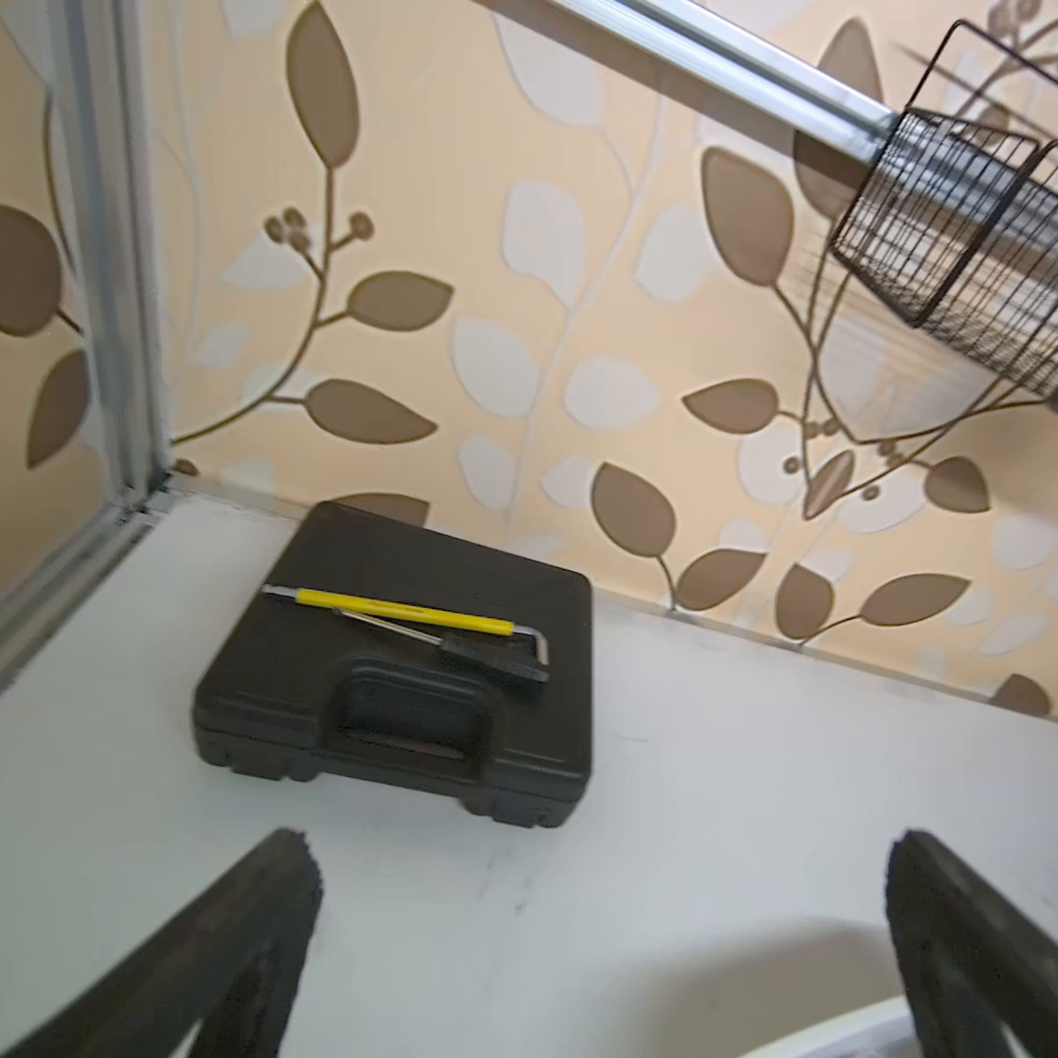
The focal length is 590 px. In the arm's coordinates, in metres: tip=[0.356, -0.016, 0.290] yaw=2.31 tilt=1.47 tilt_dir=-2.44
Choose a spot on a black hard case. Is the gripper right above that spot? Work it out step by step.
Black hard case: pixel (400, 677)
Where the gripper would land: below the image
Gap right in the image ≈ -0.053 m
Gap up in the image ≈ 0.209 m
Image right, in the arm's axes = (cos(yaw), sin(yaw)) = (cos(2.31), sin(2.31)) = (-0.674, 0.739)
Image up, in the arm's axes = (-sin(yaw), cos(yaw)) = (-0.739, -0.674)
Move = gap right × image right + gap up × image up = -0.053 × (-0.674, 0.739) + 0.209 × (-0.739, -0.674) = (-0.119, -0.180) m
New position = tip + move = (0.356, -0.016) + (-0.119, -0.180) = (0.237, -0.196) m
Distance to move = √((-0.119)² + (-0.180)²) = 0.216 m
Lined up (within 0.02 m)? 0.216 ≥ 0.02, so no
